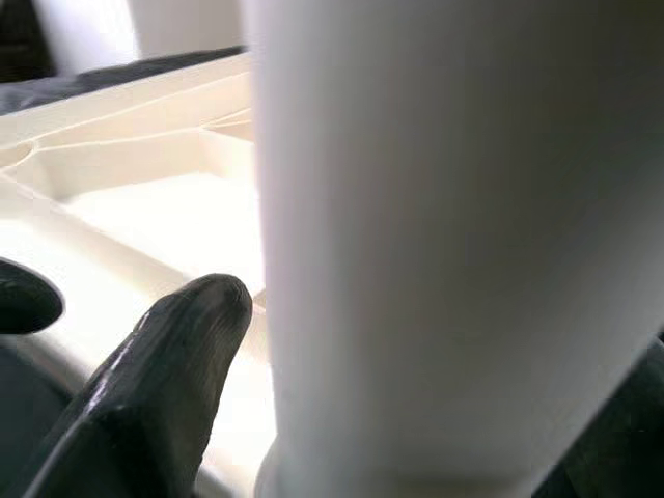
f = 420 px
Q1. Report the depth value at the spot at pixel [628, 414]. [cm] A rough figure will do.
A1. ~6 centimeters.

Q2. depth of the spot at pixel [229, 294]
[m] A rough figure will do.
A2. ~0.08 meters.

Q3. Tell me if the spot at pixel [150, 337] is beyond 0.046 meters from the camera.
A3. Yes.

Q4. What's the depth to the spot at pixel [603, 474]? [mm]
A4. ~67 millimeters.

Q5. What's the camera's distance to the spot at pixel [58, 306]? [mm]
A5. ~133 millimeters.

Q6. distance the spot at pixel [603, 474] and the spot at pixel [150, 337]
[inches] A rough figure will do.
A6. ~3 inches.

